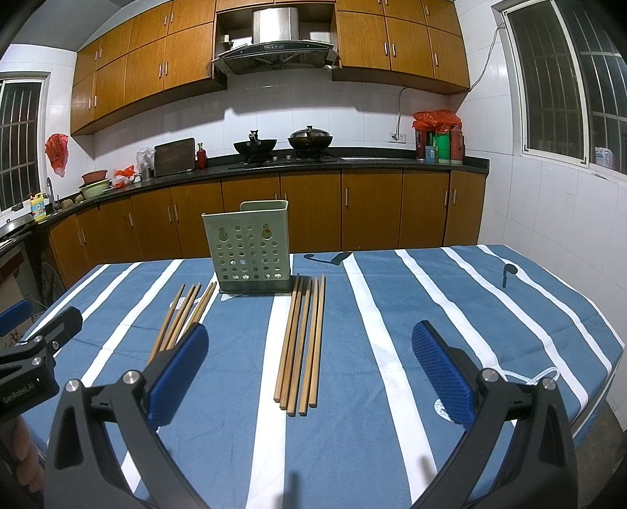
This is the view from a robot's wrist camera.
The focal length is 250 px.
Query: In this picture, how far from the camera is the point at column 313, row 216? Report lengths in centimetres.
Result: The depth is 156.8 centimeters.
Query: Depth to the point at column 292, row 85, please. Report lengths in centimetres.
Result: 168.6 centimeters from the camera.
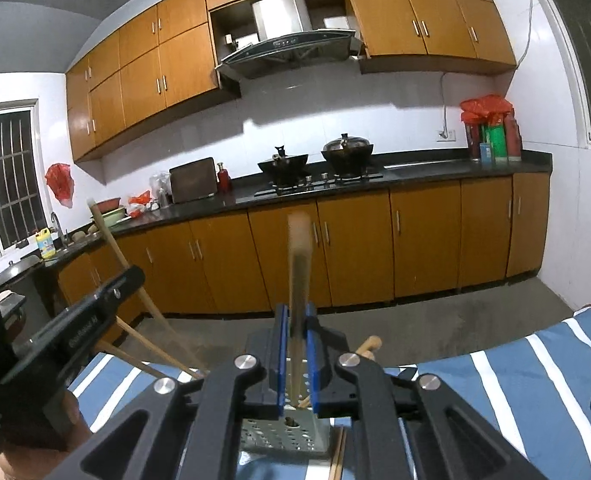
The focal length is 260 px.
Query: In this picture, how far from the camera is the point at column 154, row 185? Report lengths in centimetres.
Result: The depth is 191.1 centimeters.
Query: Depth to the point at column 407, row 332, please. Report lengths in centimetres.
Result: 123.6 centimeters from the camera.
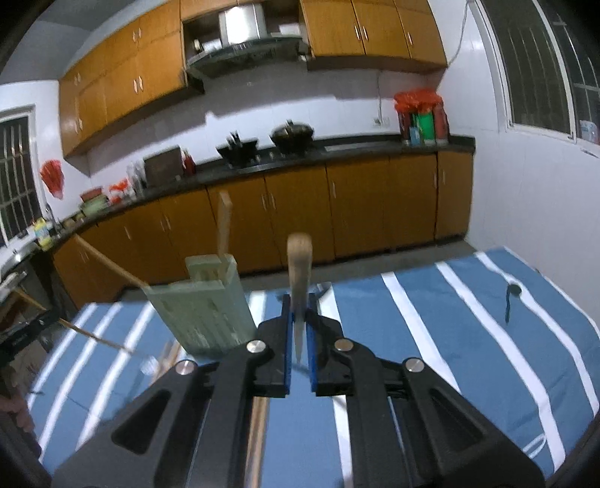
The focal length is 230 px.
Query: In this picture, how far from the camera is the point at column 291, row 157? Report lengths in centimetres.
Result: The depth is 141.1 centimeters.
Query: Depth to the point at column 444, row 109, please. Report lengths in centimetres.
Result: 142.7 centimeters from the camera.
